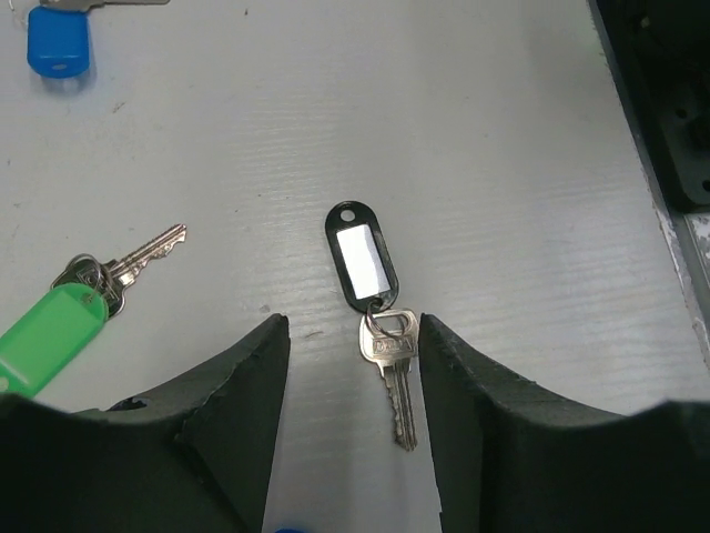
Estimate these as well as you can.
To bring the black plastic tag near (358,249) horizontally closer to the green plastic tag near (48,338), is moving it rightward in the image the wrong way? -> Yes
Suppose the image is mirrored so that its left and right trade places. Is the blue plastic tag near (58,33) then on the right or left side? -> Right
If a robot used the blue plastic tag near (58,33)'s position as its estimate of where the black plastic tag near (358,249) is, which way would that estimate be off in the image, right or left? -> Left
